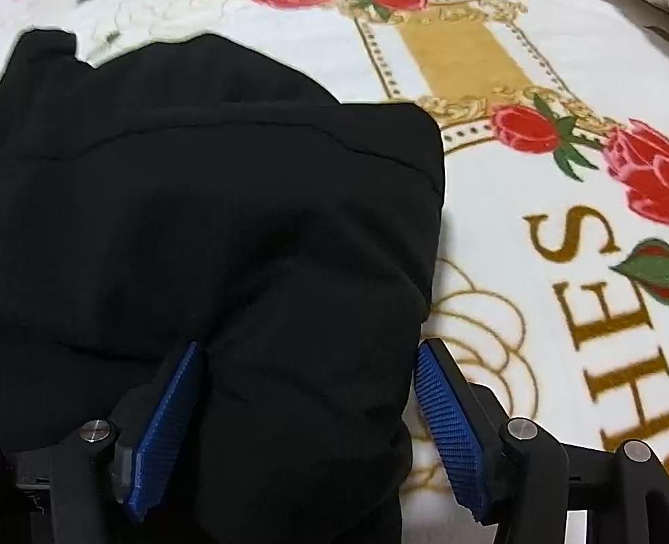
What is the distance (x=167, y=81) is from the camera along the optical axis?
0.185 metres

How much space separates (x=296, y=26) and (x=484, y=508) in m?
0.345

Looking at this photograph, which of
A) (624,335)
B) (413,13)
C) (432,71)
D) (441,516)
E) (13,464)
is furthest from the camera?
(413,13)

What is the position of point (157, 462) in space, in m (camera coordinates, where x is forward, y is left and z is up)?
(0.075, 0.036, -0.040)

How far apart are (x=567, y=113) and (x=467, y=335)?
18.2 centimetres

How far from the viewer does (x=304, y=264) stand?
0.403 ft

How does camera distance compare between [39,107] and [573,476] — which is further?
[39,107]

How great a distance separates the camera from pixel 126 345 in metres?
0.126

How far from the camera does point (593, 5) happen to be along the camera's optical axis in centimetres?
32.0

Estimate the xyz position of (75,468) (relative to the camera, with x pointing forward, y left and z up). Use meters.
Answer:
(0.061, 0.047, -0.038)

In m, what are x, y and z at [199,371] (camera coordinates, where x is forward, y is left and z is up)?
(0.112, 0.038, -0.028)

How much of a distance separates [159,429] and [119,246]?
70 mm

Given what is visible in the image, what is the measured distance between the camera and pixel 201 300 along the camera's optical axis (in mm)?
123

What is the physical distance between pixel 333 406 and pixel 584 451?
6.4 cm

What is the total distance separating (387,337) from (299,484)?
0.153 feet

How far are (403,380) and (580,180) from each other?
178 millimetres

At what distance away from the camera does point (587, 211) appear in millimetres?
203

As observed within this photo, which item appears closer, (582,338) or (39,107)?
(582,338)

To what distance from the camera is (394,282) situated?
123mm

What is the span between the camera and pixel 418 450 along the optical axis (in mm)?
151

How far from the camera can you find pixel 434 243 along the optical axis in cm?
14.1

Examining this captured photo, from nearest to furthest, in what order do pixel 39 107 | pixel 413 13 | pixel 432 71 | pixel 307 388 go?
pixel 307 388 → pixel 39 107 → pixel 432 71 → pixel 413 13
